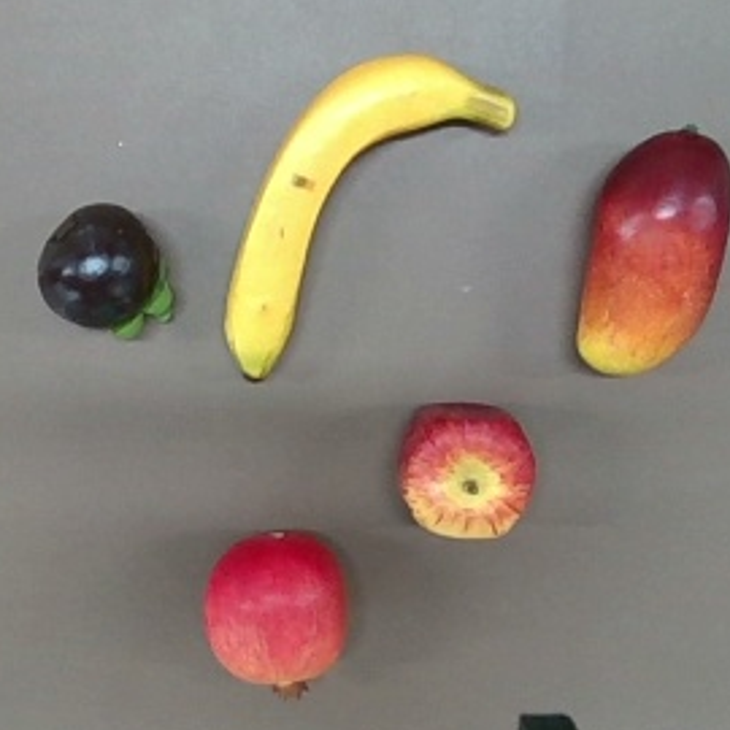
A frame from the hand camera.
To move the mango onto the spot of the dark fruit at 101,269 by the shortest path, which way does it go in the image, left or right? left
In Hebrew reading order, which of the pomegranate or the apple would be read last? the pomegranate
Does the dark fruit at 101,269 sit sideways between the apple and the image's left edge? yes
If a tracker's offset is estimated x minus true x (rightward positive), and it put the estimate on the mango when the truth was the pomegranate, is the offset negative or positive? positive
